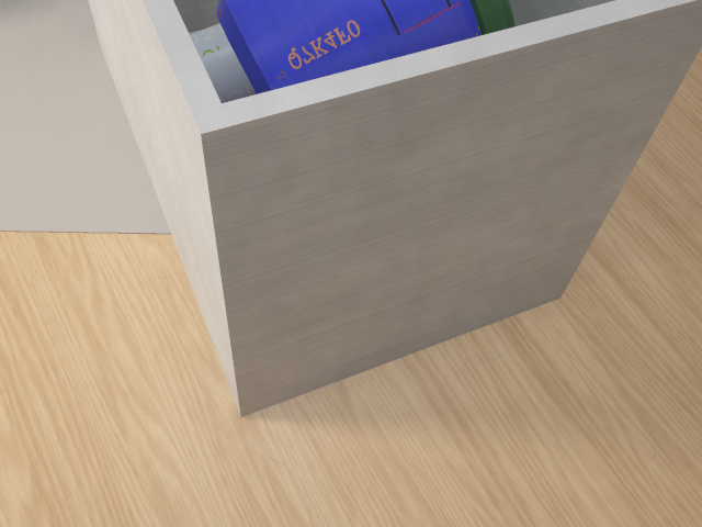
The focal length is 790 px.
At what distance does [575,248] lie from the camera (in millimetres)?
419

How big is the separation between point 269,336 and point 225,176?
119 mm

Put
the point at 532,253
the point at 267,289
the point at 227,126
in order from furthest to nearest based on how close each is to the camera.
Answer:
the point at 532,253 > the point at 267,289 > the point at 227,126

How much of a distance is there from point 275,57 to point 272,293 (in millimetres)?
94

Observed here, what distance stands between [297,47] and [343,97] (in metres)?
0.069

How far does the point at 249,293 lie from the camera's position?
1.045 ft

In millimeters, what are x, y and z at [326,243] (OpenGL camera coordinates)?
(-10, 8, -311)

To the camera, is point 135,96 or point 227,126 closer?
point 227,126

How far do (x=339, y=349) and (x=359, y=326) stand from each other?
0.80 inches

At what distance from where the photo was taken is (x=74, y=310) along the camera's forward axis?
17.60 inches

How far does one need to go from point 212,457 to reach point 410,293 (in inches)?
5.27

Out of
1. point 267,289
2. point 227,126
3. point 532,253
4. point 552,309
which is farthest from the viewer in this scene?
point 552,309

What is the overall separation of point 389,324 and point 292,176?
0.150 meters

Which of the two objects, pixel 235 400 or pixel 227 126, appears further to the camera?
pixel 235 400

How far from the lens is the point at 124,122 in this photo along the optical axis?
0.524 m

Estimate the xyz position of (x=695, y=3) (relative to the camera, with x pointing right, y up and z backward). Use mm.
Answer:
(124, 93, -283)

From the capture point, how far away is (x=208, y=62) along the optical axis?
1.284ft

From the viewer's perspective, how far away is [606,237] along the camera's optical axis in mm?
498

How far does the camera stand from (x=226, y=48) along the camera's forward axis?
39.3 centimetres

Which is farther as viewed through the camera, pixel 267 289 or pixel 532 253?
pixel 532 253

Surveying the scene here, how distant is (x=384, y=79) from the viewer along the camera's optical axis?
0.250m

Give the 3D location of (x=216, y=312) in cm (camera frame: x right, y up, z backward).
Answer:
(-6.1, -2.2, -36.1)

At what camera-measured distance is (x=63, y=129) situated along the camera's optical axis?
51.8cm
